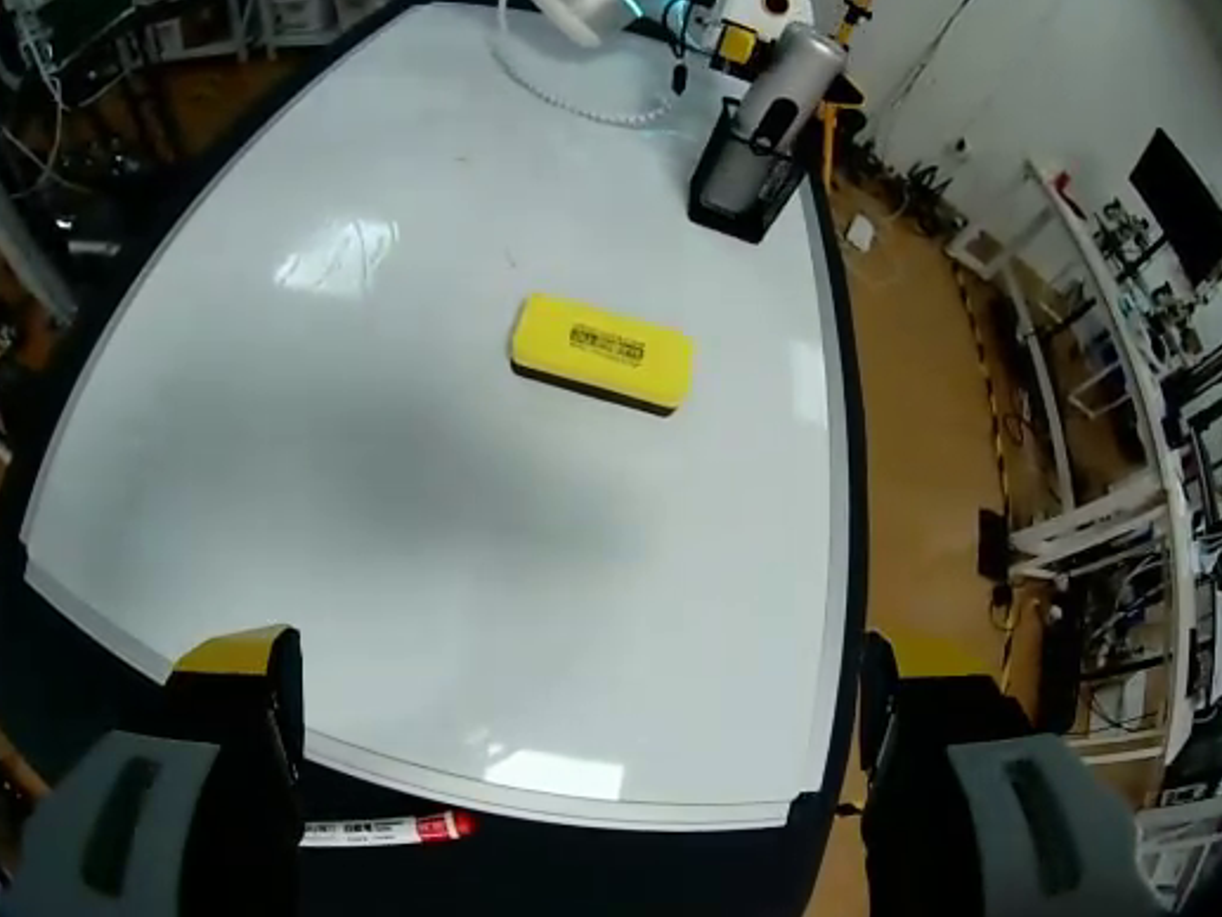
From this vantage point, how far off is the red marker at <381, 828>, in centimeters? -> ~18.0 centimeters.
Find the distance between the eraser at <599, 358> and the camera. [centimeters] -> ~29.5 centimeters.
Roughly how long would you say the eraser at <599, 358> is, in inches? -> ~4.4 inches.
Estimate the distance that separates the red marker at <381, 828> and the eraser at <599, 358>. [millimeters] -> ~299 millimeters.
